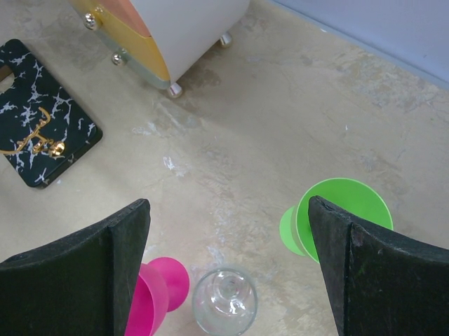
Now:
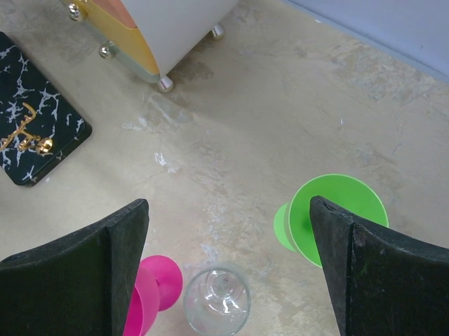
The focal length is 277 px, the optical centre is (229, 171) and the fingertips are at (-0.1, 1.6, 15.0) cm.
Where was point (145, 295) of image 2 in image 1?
[156, 295]
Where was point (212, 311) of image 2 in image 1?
[219, 313]
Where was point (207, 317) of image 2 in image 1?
[214, 318]
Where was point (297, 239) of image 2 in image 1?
[306, 244]
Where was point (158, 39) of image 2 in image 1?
[170, 47]
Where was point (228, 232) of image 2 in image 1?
[234, 235]
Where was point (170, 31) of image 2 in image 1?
[182, 39]
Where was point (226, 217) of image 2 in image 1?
[233, 220]
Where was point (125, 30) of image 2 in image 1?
[139, 38]
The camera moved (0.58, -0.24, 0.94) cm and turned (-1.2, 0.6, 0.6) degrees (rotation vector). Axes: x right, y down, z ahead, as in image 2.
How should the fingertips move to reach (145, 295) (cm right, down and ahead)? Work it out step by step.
In image 1: (156, 295)
Lens distortion: small
Corrected for the turn = (156, 295) rotated by (1.2, -0.6, -0.6) degrees = (155, 289)
Shift in x = 155 − 145 = 10 px
Pixels from centre = 155 − 229 = -74 px
Depth = (focal length × move right − pixels from centre × move ahead) ÷ shift = (277 × 0.58 − (-74) × 0.94) ÷ 10 = (160.66 − (-69.56)) ÷ 10 = 230.22 ÷ 10 = 23.0 cm
Right of the camera ≈ -7.1 cm
Down from the camera ≈ 10.5 cm
Offset = (right, down, depth) − fingertips = (-7.1, 10.5, 23.0) − (-0.1, 1.6, 15.0) = (-7.0, 8.9, 8.0) cm
Would the fingertips close on that exact spot? no
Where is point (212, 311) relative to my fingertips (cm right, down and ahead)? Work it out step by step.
In image 1: (219, 313)
Lens distortion: small
Corrected for the turn = (219, 313) rotated by (1.2, -0.6, -0.6) degrees = (218, 306)
Shift in x = 218 − 212 = 6 px, too small to triangulate
Estimated depth ≈ 29.0 cm
Right of the camera ≈ -1.8 cm
Down from the camera ≈ 14.9 cm
Offset = (right, down, depth) − fingertips = (-1.8, 14.9, 29.0) − (-0.1, 1.6, 15.0) = (-1.7, 13.3, 14.0) cm
Would the fingertips close on that exact spot? no
